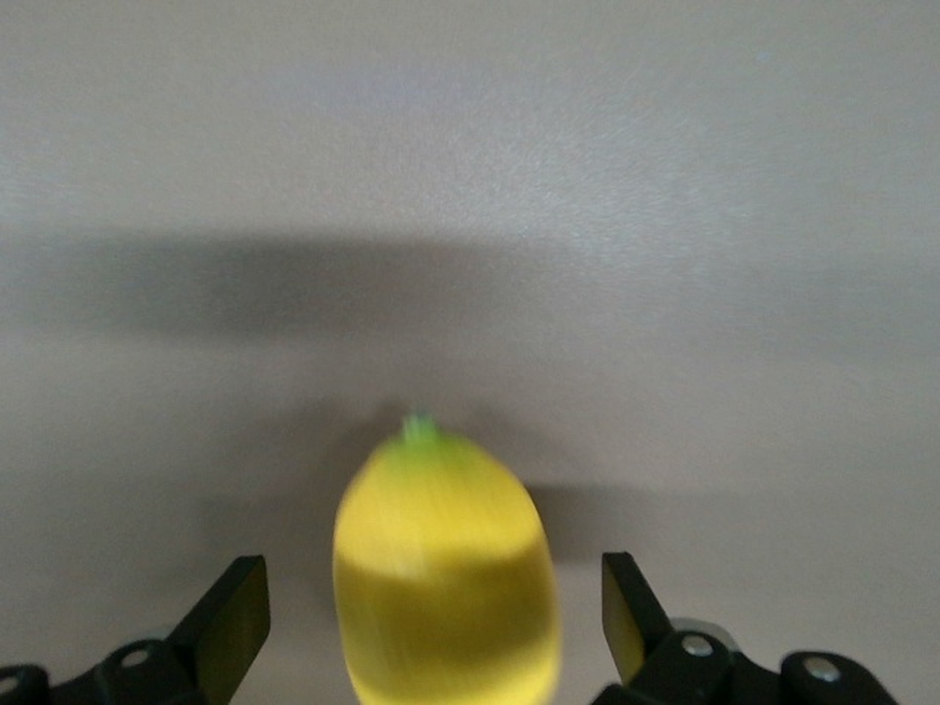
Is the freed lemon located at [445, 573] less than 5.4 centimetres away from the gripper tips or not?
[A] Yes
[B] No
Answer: A
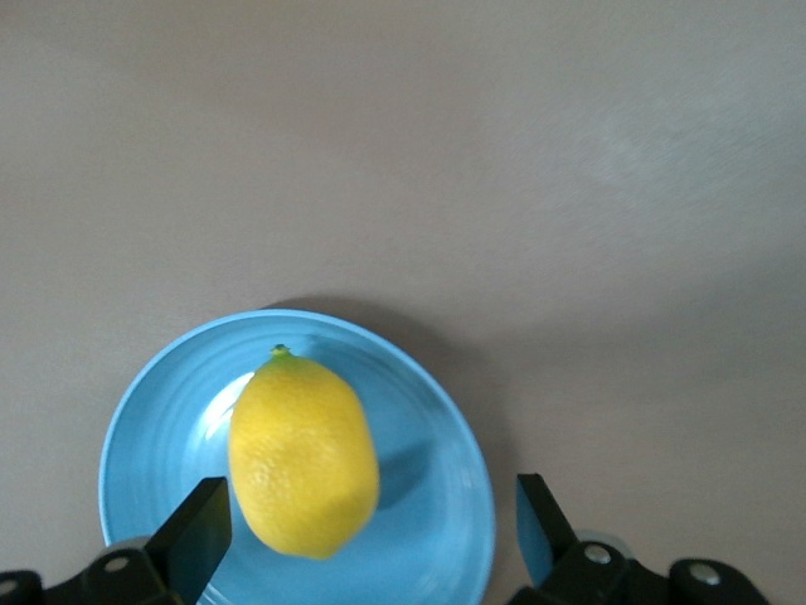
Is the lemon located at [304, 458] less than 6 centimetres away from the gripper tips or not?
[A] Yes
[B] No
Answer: A
